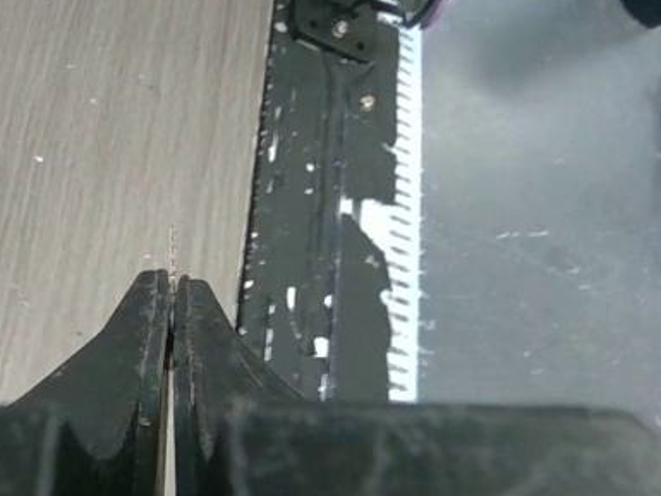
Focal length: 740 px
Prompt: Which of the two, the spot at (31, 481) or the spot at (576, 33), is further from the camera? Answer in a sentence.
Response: The farther one is the spot at (576, 33).

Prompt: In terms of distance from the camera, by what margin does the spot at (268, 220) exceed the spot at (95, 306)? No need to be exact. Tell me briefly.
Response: 8 cm farther.

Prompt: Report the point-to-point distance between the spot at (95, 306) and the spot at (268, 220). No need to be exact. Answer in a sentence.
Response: I get 13 cm.

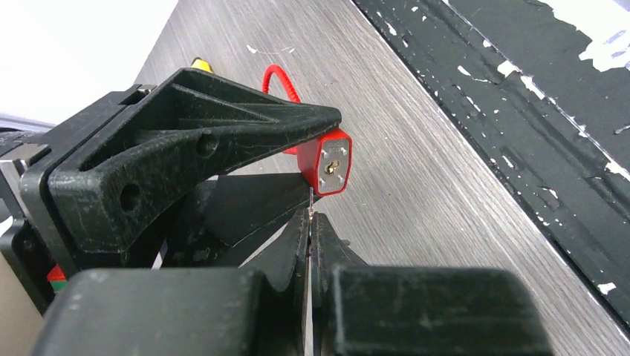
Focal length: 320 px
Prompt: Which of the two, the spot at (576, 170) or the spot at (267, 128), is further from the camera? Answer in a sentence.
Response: The farther one is the spot at (576, 170).

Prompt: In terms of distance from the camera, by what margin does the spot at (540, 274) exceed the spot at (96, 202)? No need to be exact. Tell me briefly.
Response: 17 cm farther.

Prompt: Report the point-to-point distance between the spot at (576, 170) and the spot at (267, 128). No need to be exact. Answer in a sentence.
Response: I get 23 cm.

